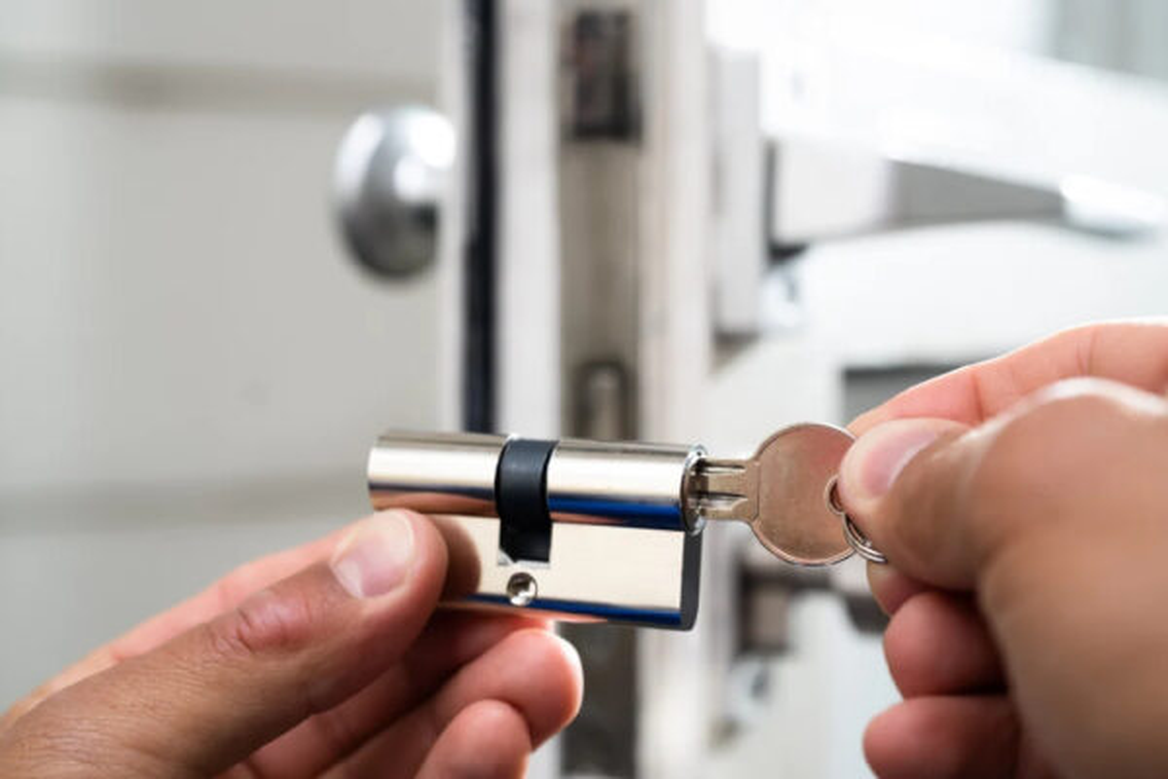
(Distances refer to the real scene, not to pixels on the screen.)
Operator: Length of the straight line joining point column 359, row 306 and point column 1096, row 16?
Robot: 291 mm
Operator: Not the pixel distance, the real one: how far is the key ring at column 853, row 528 from the lock cylinder body at column 555, row 522?
Robot: 59 mm
Operator: Taking the lock cylinder body at column 555, row 522 as the closer one, how much farther is the round door knob at column 394, row 187?
Robot: 224 mm
Operator: From this vantage point, how far off is the silver key?
Robot: 349 mm
Operator: the depth at the key ring?
Robot: 339 mm
Operator: Which is at a greater distance from the camera, point column 783, row 236 or point column 359, row 306?
Robot: Point column 359, row 306
Operator: What depth would a depth sensor at the camera report for point column 1096, row 16?
Robot: 710 mm
Operator: distance from the silver key at column 783, row 493 to the round door knob at column 394, row 187?
Robot: 270 mm
